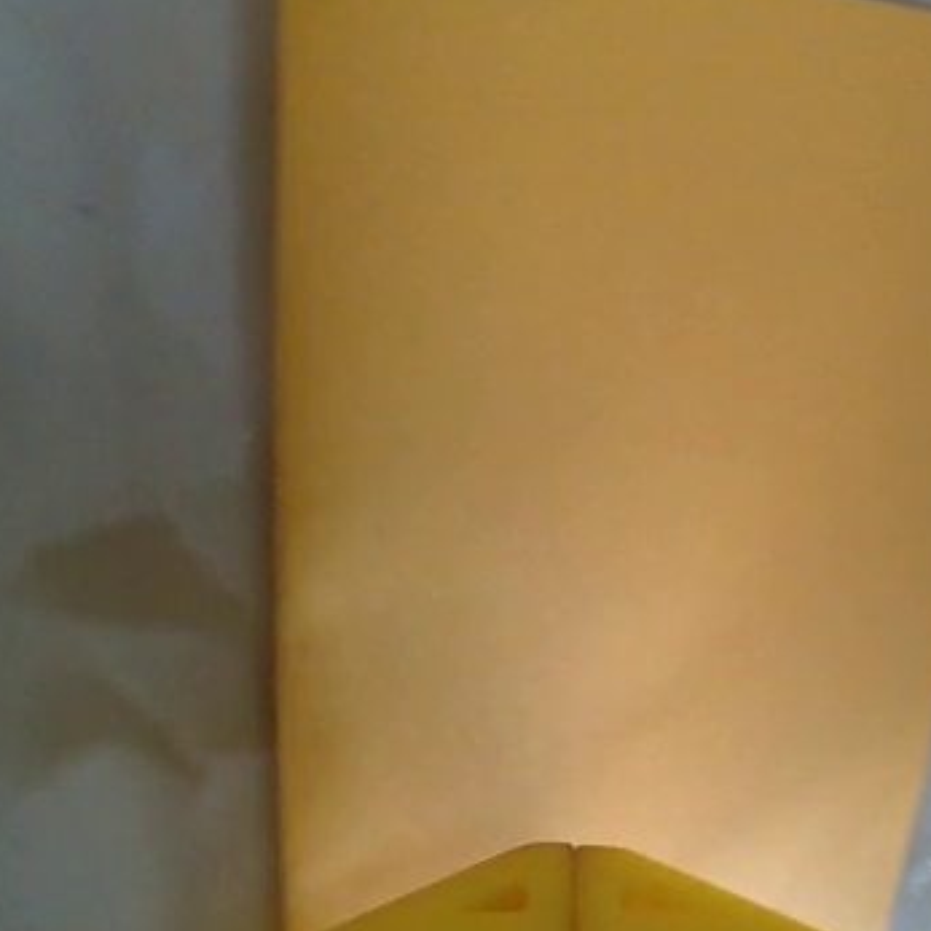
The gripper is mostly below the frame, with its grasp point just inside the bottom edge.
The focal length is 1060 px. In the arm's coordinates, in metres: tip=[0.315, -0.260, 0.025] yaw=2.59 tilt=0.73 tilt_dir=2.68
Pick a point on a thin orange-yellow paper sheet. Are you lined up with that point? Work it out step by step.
Thin orange-yellow paper sheet: at (664, 245)
Where the gripper would land if lowered vertically: (511, 850)
Error right in the picture ≈ 0.016 m
Error up in the picture ≈ 0.054 m
Picture right, in the arm's axes = (cos(yaw), sin(yaw)) = (cos(2.59), sin(2.59)) = (-0.852, 0.524)
Picture up, in the arm's axes = (-sin(yaw), cos(yaw)) = (-0.524, -0.852)
Move = error right × picture right + error up × picture up = 0.016 × (-0.852, 0.524) + 0.054 × (-0.524, -0.852) = (-0.042, -0.038) m
New position = tip + move = (0.315, -0.260) + (-0.042, -0.038) = (0.273, -0.298) m
Length of the move = √((-0.042)² + (-0.038)²) = 0.057 m
Lined up (within 0.02 m)? 0.057 ≥ 0.02, so no
